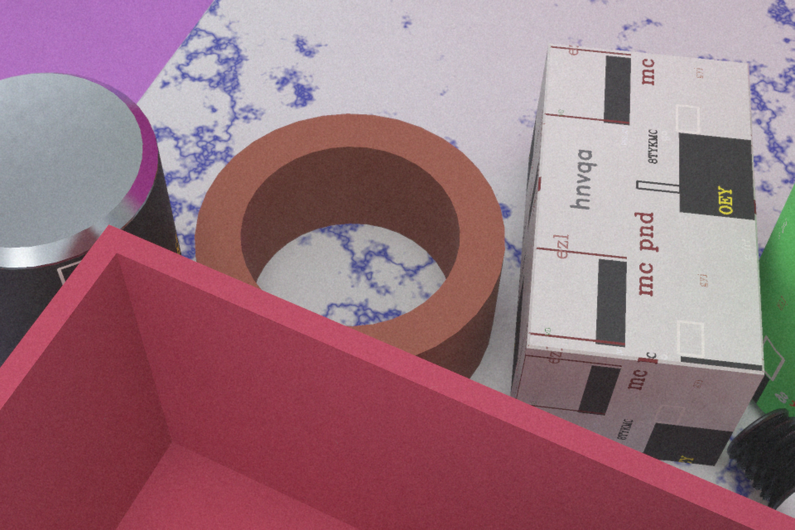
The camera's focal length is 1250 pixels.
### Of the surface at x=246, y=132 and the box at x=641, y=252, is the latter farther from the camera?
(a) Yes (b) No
b

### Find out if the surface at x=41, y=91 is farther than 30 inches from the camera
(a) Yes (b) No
b

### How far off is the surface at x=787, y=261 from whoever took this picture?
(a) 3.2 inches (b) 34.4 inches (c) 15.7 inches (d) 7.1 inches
c

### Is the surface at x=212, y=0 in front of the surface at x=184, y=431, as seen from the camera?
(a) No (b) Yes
a

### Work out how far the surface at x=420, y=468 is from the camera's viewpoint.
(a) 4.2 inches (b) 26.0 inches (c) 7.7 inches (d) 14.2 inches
d

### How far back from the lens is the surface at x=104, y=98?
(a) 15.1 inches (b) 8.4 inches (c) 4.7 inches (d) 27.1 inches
a

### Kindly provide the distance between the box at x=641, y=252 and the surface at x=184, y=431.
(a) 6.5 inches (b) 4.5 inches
a

